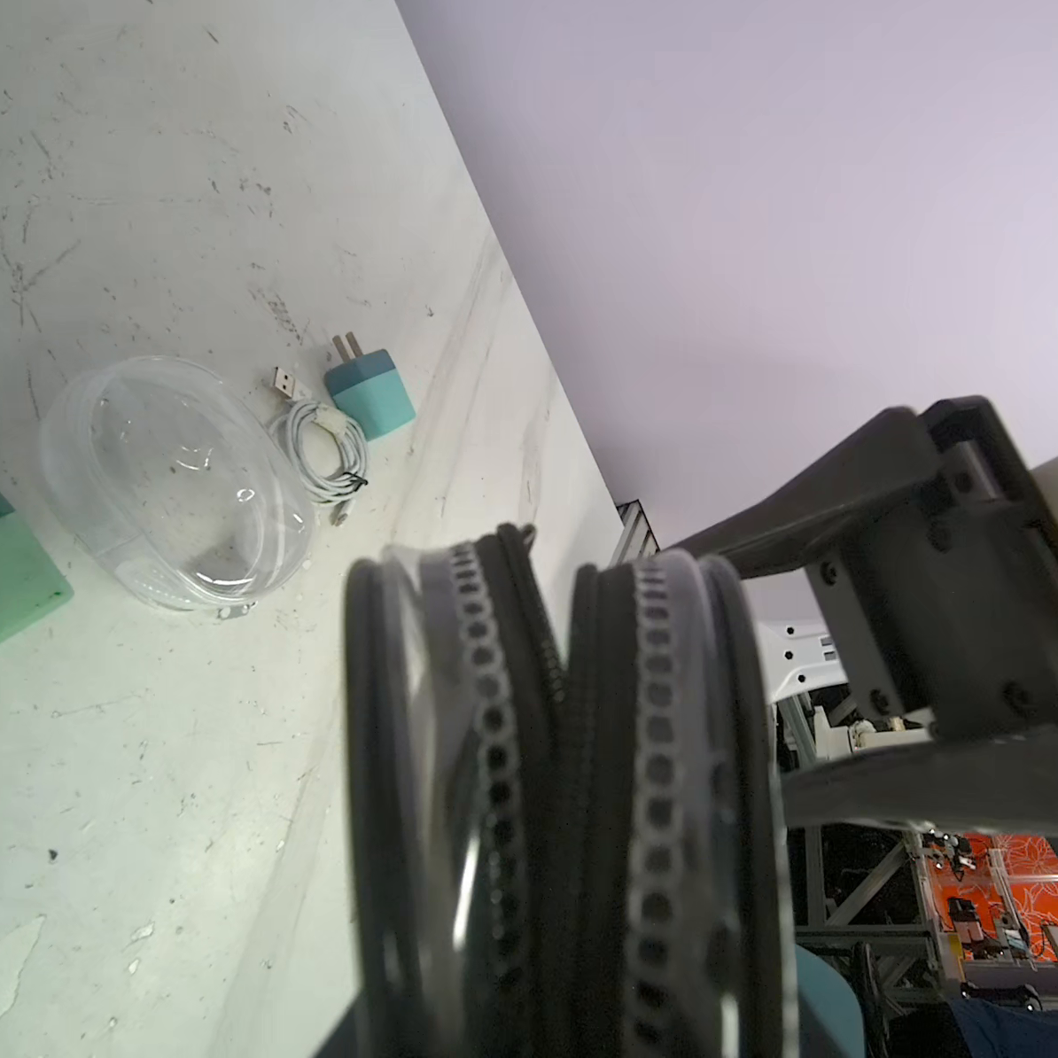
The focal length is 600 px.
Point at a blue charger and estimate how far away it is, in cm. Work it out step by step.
Location: (364, 384)
Opposite edges: (333, 399), (395, 366)
Size in pixels = √((395 − 333)² + (399 − 366)²) = 70 px
Real size ≈ 4.3 cm
Depth = focal length × real size ÷ size in pixels = 600 × 4.3 ÷ 70 = 36.9 cm
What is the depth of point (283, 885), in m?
0.269
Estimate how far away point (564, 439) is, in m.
0.665
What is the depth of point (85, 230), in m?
0.269
